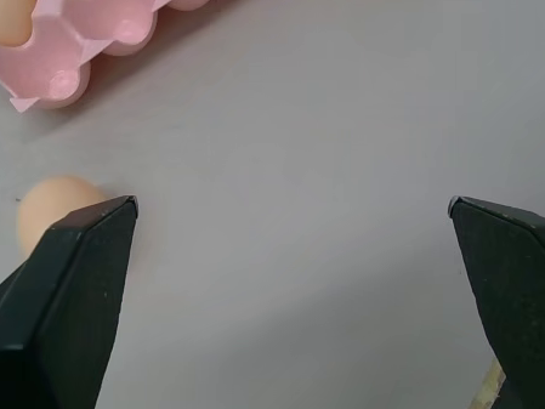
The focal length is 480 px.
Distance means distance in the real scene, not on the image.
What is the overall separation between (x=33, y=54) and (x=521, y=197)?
0.243 m

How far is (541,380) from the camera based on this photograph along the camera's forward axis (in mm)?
75

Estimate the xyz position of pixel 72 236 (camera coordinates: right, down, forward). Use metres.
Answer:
(-0.031, 0.005, 0.073)

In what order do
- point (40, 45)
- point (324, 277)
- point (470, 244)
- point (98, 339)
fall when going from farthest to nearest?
point (40, 45), point (324, 277), point (470, 244), point (98, 339)

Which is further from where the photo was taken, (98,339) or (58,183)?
(58,183)

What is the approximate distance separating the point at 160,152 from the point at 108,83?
0.057m

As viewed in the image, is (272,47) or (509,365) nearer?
(509,365)

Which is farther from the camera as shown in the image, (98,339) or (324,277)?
(324,277)

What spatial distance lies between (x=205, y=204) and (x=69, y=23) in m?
0.120

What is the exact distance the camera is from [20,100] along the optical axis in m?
0.215

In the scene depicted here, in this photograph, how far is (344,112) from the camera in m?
0.231

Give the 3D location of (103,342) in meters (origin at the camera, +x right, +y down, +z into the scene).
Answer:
(-0.028, 0.023, 0.078)

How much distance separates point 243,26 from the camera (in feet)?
0.855

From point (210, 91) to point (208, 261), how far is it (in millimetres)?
93

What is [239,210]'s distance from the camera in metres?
0.212

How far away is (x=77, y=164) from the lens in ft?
0.760

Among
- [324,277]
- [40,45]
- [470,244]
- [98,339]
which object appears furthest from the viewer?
[40,45]

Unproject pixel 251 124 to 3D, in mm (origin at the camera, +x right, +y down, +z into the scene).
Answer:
(-10, -39, 233)

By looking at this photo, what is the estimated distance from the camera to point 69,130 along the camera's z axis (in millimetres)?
241

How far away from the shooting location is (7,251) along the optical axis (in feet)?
0.704

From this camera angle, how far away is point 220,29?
0.857 feet

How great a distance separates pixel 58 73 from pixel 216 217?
0.116 metres
